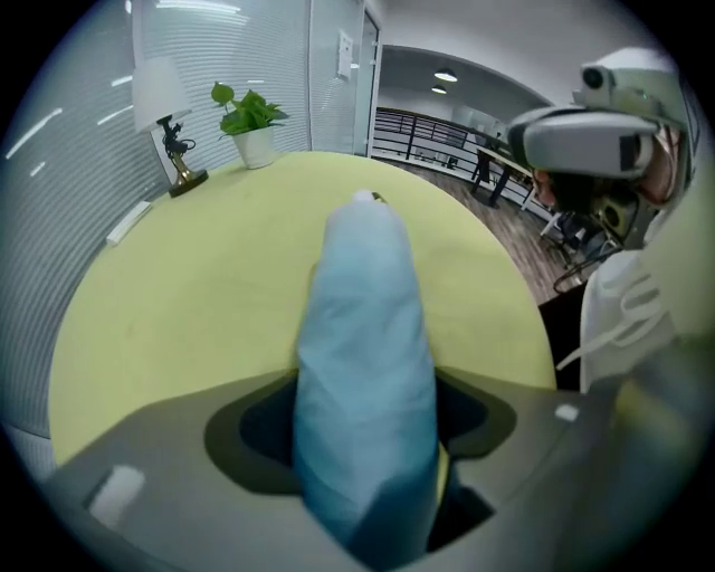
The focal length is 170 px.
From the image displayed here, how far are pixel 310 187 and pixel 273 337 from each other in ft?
0.872

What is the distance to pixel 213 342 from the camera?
0.107m

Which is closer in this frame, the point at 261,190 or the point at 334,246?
the point at 334,246

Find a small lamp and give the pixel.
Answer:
[168,107]

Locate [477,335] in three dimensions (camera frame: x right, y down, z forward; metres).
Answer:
(0.105, 0.046, 0.130)

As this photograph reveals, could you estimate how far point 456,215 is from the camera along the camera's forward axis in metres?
0.252

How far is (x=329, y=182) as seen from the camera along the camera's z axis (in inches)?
11.20

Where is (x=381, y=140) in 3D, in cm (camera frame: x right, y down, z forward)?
(36.3, -253.4, 240.0)

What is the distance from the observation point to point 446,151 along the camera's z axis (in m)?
2.173

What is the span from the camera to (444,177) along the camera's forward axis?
228.5 cm

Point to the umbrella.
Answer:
(362, 335)

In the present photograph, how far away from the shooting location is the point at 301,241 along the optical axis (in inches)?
7.07

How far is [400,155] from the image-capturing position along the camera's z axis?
2507 millimetres

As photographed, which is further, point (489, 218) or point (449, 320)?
point (489, 218)

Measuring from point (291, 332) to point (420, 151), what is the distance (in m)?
3.384

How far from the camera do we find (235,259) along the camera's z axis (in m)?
0.159

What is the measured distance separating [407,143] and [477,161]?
47.14 inches

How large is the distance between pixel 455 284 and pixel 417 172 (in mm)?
2810
